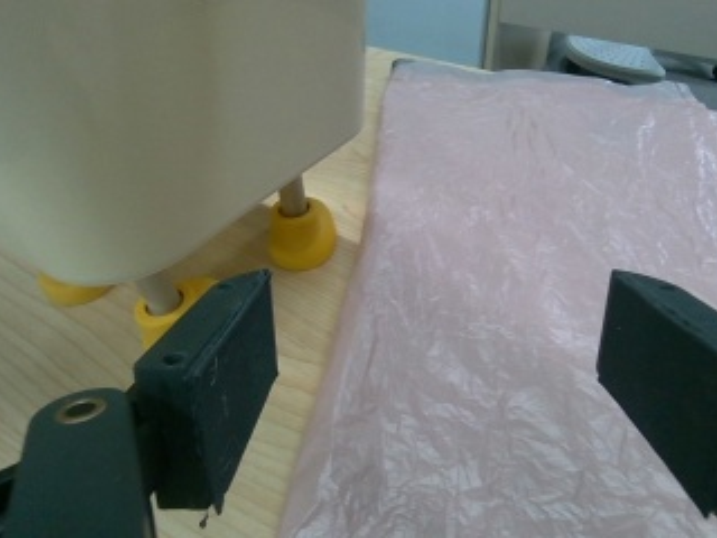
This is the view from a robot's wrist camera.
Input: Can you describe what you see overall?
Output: I see a light wooden surface with a crinkled, see-through plastic sheet spread over much of it. On the left is a large off-white object raised on thin legs with rounded feet. My two dark gripper fingers are in the foreground, and some other items are partly visible in the background.
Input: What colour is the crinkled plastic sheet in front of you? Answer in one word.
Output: Pink
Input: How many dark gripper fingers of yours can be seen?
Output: Two of my gripper fingers can be seen.
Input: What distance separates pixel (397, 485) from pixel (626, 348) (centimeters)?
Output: 10.9
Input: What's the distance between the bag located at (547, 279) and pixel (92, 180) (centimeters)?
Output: 19.8
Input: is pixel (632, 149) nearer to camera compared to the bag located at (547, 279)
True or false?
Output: false
